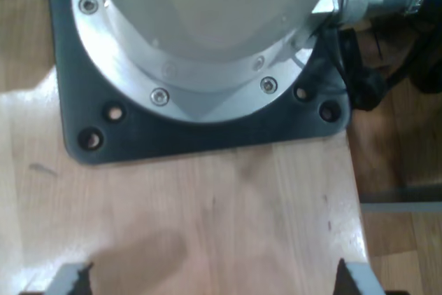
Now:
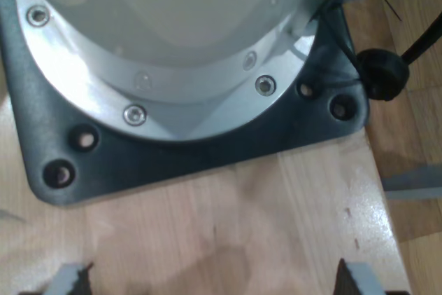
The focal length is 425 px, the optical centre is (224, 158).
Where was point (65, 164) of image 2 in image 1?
[96, 131]
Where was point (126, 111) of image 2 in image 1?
[152, 93]
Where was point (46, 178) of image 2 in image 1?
[79, 141]
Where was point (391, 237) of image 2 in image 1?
[359, 223]
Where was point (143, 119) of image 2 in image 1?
[165, 101]
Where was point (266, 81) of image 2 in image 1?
[269, 82]
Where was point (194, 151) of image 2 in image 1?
[205, 132]
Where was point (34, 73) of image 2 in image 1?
[79, 53]
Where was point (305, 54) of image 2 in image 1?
[304, 63]
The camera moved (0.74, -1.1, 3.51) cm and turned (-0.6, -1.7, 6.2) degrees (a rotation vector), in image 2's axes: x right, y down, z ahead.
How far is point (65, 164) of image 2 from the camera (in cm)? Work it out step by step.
In image 1: (96, 131)
Lens distortion: small
Corrected for the turn = (96, 131) rotated by (0.6, 1.7, -6.2) degrees = (107, 140)
Disparity in x = 107 - 65 = 42 px
Pixels from centre = 107 - 224 = -117 px
Depth = (focal length * move right - pixels from centre * move ahead) / disparity = (425 * 0.74 - (-117) * 3.51) / 42 = (314.5 - (-410.67)) / 42 = 725.17 / 42 = 17.3 cm
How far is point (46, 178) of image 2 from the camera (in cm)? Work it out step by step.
In image 1: (79, 141)
Lens distortion: small
Corrected for the turn = (79, 141) rotated by (0.6, 1.7, -6.2) degrees = (92, 152)
Disparity in x = 92 - 46 = 46 px
Pixels from centre = 92 - 224 = -132 px
Depth = (focal length * move right - pixels from centre * move ahead) / disparity = (425 * 0.74 - (-132) * 3.51) / 46 = (314.5 - (-463.32)) / 46 = 777.82 / 46 = 16.9 cm
